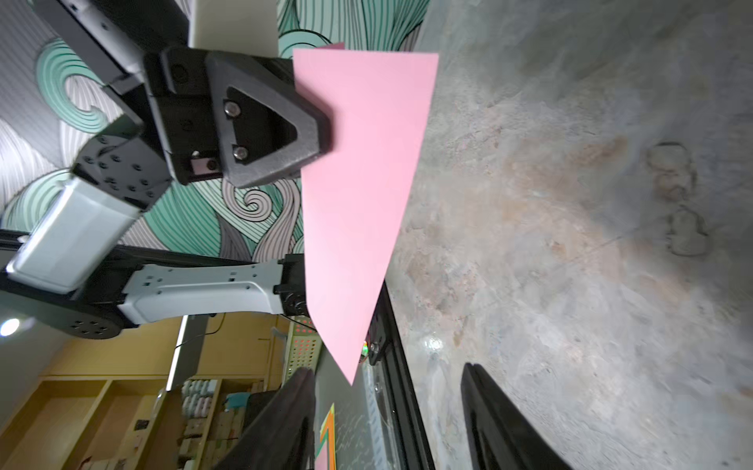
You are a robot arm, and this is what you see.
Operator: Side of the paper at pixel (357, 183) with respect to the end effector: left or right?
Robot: left
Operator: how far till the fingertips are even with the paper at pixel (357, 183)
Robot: 1.6 in
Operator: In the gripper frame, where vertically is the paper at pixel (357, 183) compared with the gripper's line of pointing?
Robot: up by 2.2 in
